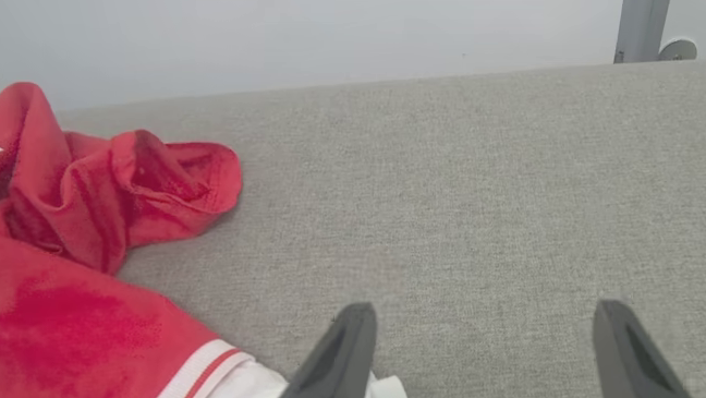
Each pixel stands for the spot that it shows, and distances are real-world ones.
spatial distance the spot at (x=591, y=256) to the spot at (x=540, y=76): 17cm
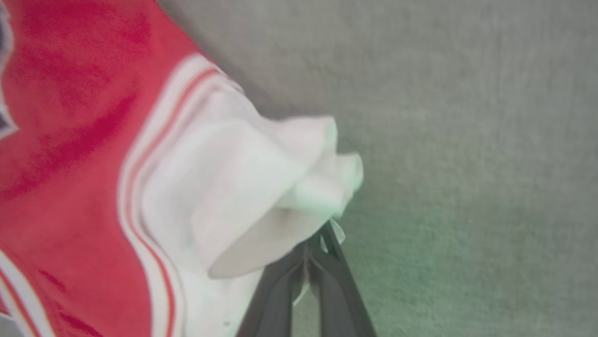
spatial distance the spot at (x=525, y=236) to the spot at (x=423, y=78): 8cm
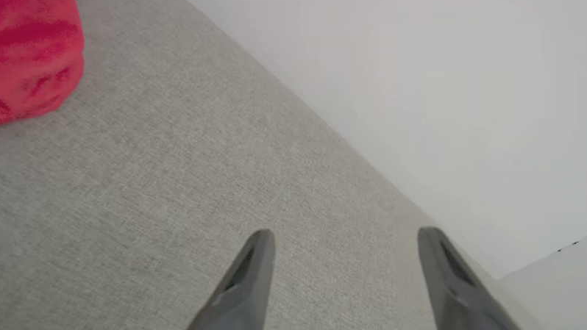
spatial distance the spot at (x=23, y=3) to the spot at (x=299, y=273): 20cm
